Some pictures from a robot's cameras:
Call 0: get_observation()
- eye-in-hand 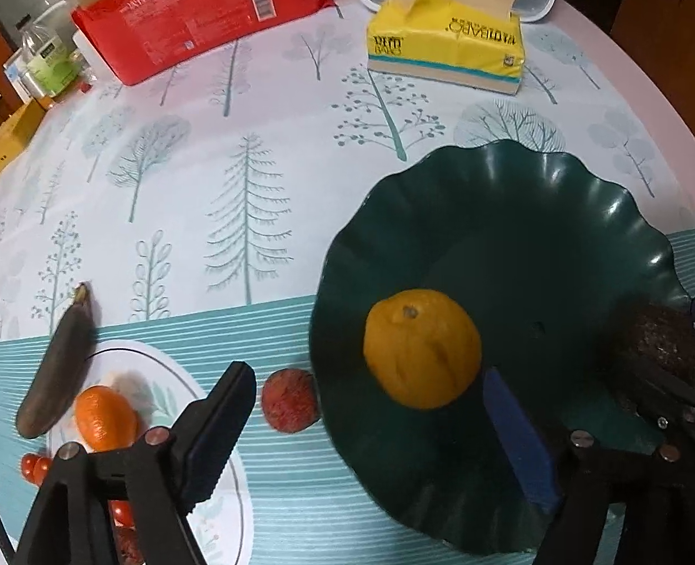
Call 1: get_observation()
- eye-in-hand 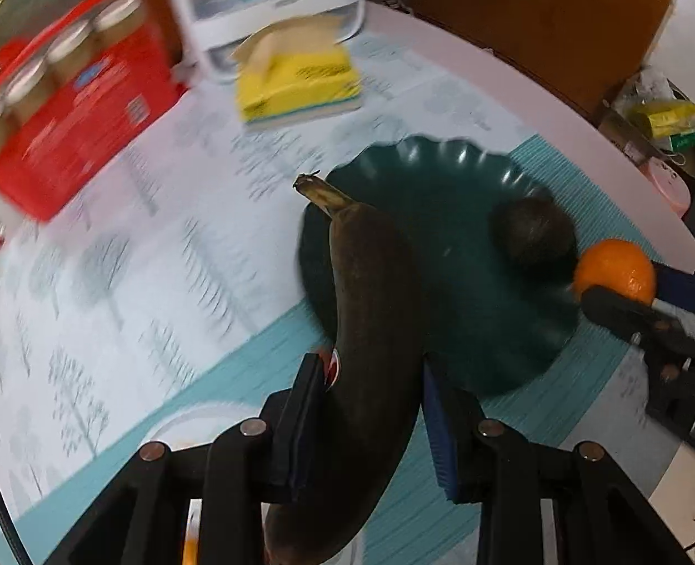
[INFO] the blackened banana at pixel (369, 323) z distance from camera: 11.1 cm.
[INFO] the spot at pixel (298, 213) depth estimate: 30.7 cm.
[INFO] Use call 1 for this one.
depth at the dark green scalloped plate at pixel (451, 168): 30.1 cm.
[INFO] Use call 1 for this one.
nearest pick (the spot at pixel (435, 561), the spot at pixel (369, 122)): The spot at pixel (435, 561).
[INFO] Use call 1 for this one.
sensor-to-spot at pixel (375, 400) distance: 10.0 cm.
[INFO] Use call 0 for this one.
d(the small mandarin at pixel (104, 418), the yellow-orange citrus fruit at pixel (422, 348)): 18.5 cm.
